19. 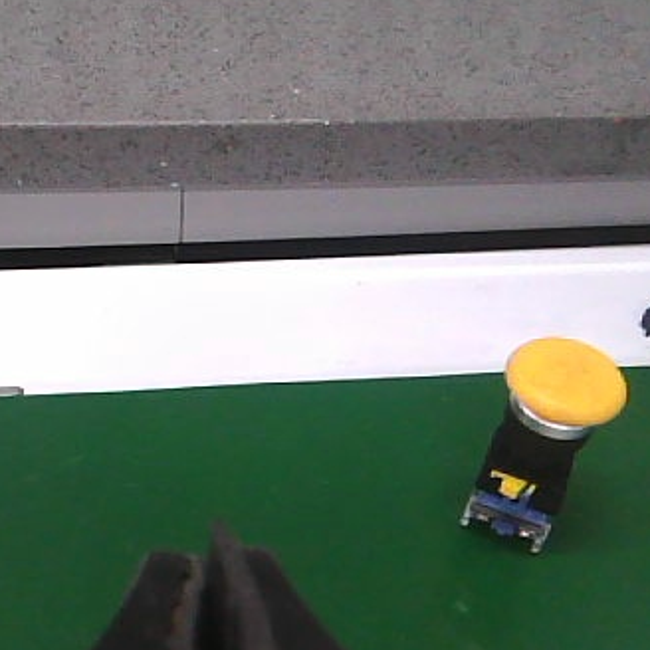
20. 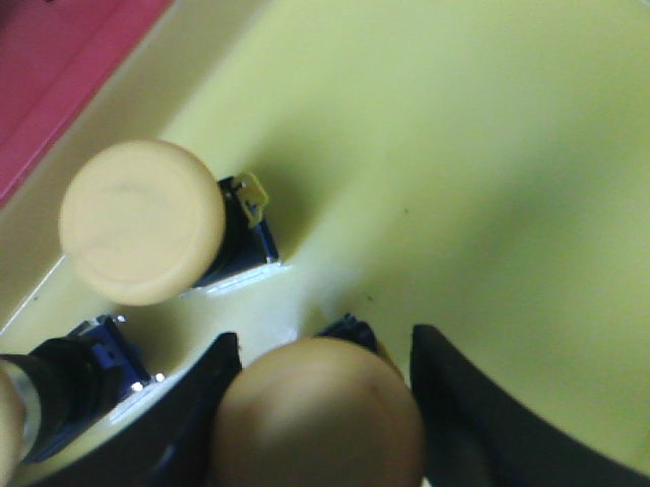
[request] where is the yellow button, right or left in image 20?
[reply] Left.
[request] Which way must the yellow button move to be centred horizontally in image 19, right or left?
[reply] Left.
